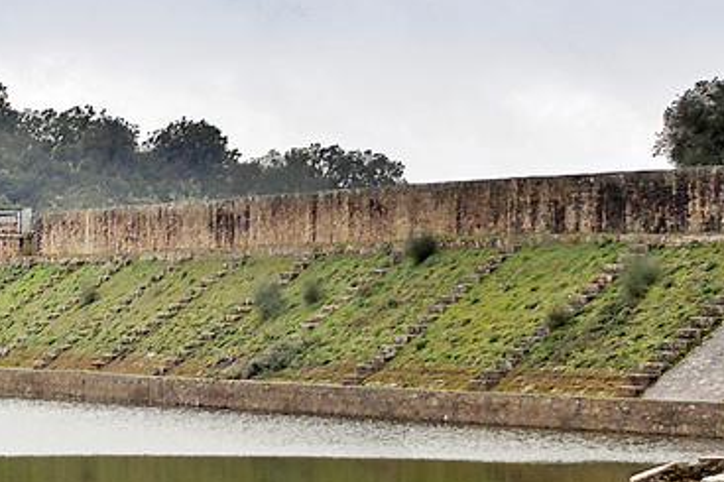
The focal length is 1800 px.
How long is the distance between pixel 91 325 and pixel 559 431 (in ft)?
84.4

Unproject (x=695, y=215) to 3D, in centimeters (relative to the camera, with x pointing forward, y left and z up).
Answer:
(4673, -850, 65)

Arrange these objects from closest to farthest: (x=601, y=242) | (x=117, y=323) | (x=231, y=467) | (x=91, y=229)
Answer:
(x=231, y=467), (x=601, y=242), (x=117, y=323), (x=91, y=229)

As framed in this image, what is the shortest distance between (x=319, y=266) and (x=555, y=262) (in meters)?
10.1

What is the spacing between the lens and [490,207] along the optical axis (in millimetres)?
51921

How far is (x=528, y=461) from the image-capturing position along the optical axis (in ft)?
93.2

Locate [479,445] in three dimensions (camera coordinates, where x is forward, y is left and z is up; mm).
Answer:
(31982, -2066, -3626)

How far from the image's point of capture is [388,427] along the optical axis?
37.4 meters

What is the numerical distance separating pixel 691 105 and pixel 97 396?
28.1m

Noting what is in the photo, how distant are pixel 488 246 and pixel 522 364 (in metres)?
10.0

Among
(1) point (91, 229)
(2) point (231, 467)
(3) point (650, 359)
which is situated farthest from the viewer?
(1) point (91, 229)

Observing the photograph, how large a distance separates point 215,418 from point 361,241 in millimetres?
16269

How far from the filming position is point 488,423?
38.5 m

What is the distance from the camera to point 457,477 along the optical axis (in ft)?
84.8

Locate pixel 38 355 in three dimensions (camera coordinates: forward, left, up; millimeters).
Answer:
(56793, 10334, -3647)

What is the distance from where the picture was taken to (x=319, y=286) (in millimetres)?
53291

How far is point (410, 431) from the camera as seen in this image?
36017 millimetres

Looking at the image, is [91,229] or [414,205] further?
[91,229]

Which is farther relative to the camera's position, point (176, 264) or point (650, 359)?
point (176, 264)

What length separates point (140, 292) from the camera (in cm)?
6062

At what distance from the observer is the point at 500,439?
3348 cm

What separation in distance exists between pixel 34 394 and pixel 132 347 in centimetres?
346

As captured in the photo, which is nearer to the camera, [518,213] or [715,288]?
[715,288]
